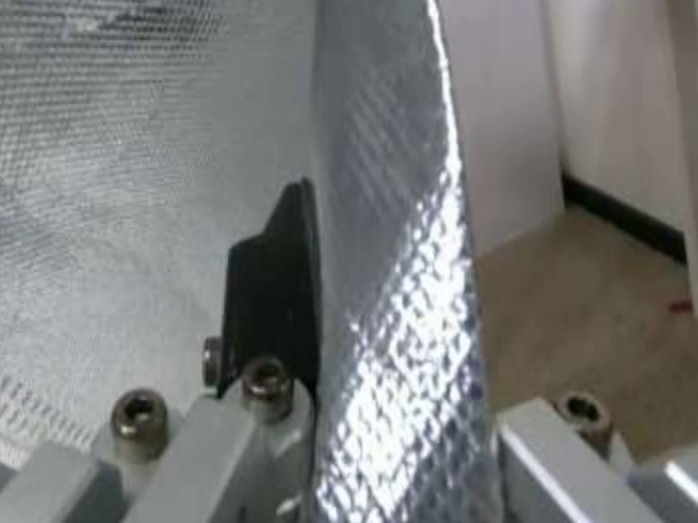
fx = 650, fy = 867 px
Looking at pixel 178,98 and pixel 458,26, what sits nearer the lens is pixel 178,98.
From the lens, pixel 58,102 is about 0.16 m away.
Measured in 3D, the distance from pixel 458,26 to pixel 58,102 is 1.28 m.
